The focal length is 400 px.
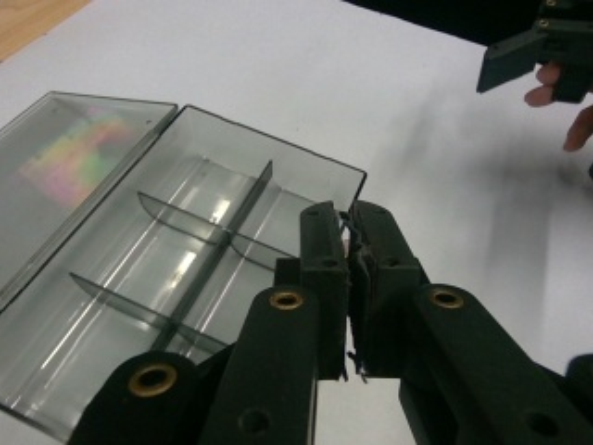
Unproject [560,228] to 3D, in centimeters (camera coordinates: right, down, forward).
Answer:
(19.2, 0.5, 28.6)

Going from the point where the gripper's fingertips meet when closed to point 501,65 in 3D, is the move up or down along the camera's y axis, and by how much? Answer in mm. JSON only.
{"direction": "up", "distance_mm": 94}

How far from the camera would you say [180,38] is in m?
0.362

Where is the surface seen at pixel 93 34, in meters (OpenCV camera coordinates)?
(-0.179, -0.166, 0.353)

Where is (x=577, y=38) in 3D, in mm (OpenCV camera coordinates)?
(153, -101, 214)

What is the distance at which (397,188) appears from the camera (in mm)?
291

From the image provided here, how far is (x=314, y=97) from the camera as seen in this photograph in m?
0.335

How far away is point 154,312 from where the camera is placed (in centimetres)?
19.6

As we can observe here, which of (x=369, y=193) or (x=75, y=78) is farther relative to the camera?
(x=75, y=78)

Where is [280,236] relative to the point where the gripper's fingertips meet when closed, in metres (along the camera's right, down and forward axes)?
(-0.022, 0.002, 0.143)

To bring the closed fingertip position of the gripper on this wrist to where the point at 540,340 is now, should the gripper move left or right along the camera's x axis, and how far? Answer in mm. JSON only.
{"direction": "right", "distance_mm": 134}

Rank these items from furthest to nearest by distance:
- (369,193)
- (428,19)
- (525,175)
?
(428,19) → (525,175) → (369,193)

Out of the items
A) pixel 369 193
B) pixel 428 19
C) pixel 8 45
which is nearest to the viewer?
pixel 369 193

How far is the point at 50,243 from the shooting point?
192mm

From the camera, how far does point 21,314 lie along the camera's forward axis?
0.184 m

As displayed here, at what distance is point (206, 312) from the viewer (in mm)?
223

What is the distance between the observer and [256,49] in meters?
0.364

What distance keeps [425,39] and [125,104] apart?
29.2 centimetres

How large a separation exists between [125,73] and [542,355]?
0.362m

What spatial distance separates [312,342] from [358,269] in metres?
0.028

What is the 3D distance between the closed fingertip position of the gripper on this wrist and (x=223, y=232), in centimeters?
12.9

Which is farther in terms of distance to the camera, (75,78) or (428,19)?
(428,19)

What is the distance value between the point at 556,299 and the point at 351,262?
0.227m

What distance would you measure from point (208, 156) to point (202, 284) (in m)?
0.096

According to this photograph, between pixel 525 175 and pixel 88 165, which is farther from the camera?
pixel 525 175

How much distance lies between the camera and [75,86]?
316 mm

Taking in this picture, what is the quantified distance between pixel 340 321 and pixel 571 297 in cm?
24.6
